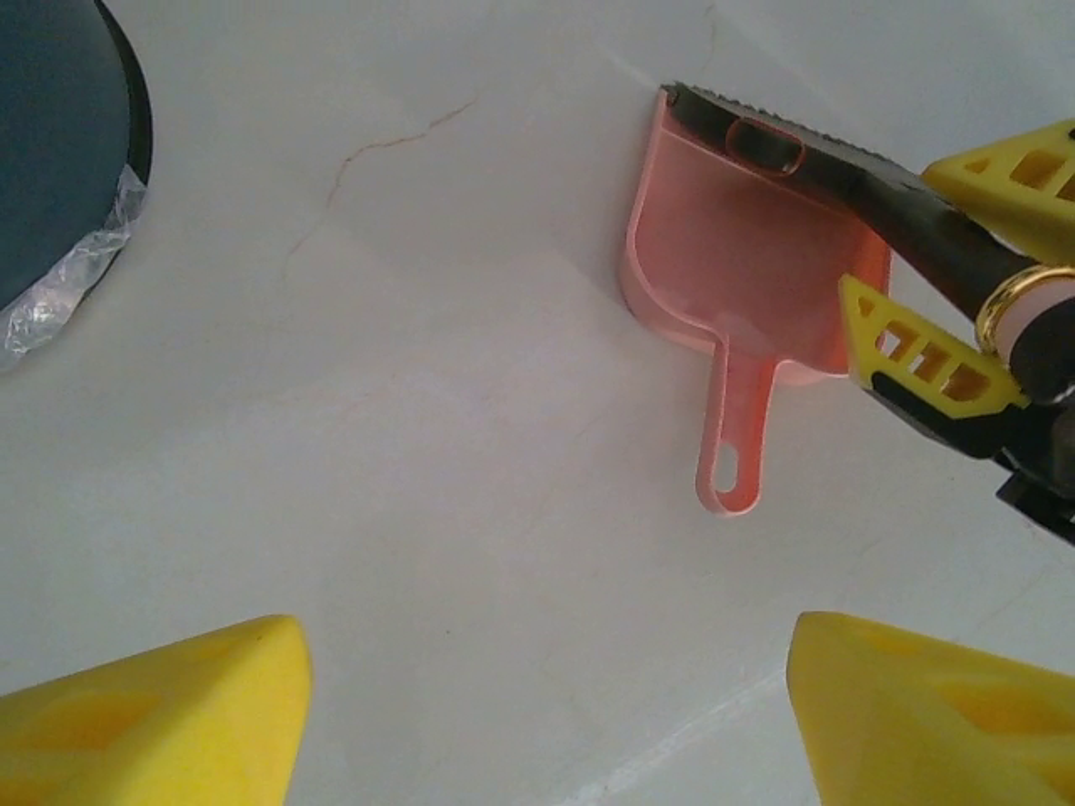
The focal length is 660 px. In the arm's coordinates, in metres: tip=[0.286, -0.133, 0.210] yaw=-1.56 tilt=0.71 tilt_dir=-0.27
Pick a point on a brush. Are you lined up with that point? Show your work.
Brush: at (755, 133)
Going straight down, the gripper lands at: (444, 590)
Offset right in the image ≈ 0.122 m
Offset up in the image ≈ 0.188 m
Image right, in the arm's axes = (cos(yaw), sin(yaw)) = (cos(-1.56), sin(-1.56)) = (0.011, -1.000)
Image up, in the arm's axes = (-sin(yaw), cos(yaw)) = (1.000, 0.011)
Move = offset right · image right + offset up · image up = 0.122 · (0.011, -1.000) + 0.188 · (1.000, 0.011) = (0.189, -0.120) m
Goal = tip + move = (0.286, -0.133) + (0.189, -0.120) = (0.475, -0.253) m
Distance to move = √(0.189² + (-0.120)²) = 0.224 m
Lined up (within 0.02 m)? 0.224 ≥ 0.02, so no
